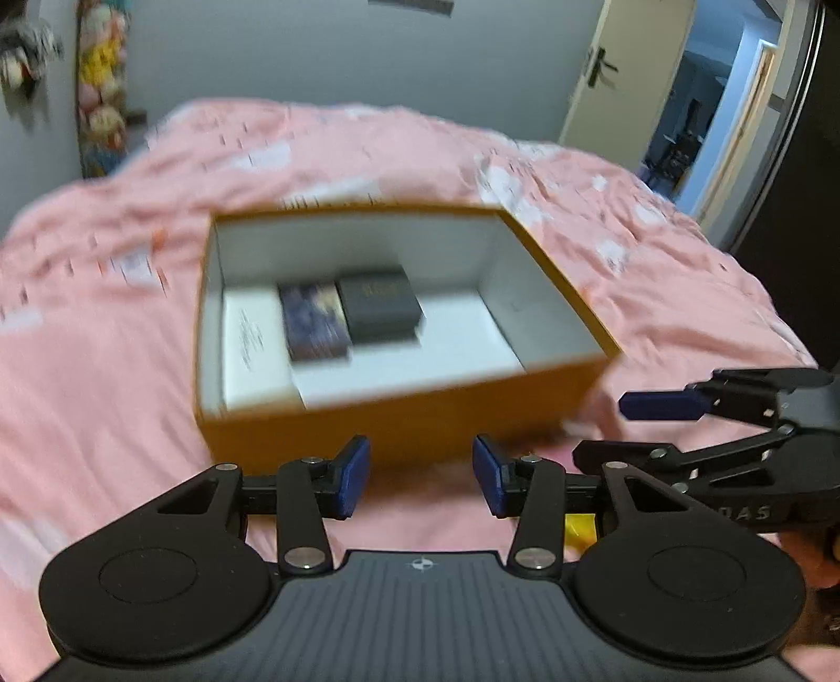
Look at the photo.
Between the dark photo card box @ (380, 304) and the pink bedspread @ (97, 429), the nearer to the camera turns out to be the pink bedspread.
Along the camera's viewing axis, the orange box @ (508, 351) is 41.5 cm out.
